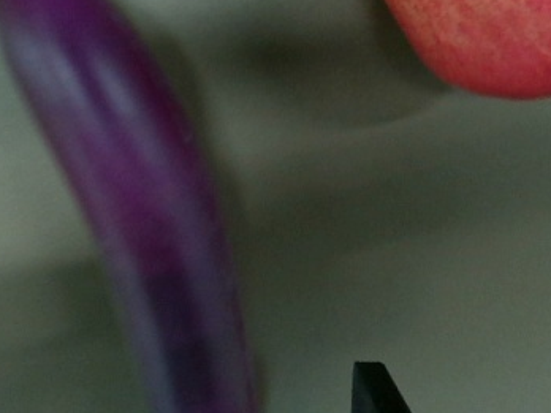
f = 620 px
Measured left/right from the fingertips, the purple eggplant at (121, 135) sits 1.5 cm left.
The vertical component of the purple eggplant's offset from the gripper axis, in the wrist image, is 6.3 cm up.
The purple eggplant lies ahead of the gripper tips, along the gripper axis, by 1.3 cm.
